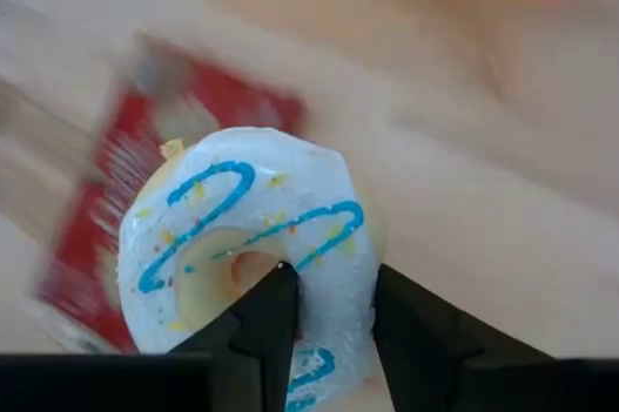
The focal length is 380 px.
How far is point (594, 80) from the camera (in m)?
0.159
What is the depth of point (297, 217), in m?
0.095
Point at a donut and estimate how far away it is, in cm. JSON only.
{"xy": [251, 201], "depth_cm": 9.6}
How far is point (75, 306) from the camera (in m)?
0.211
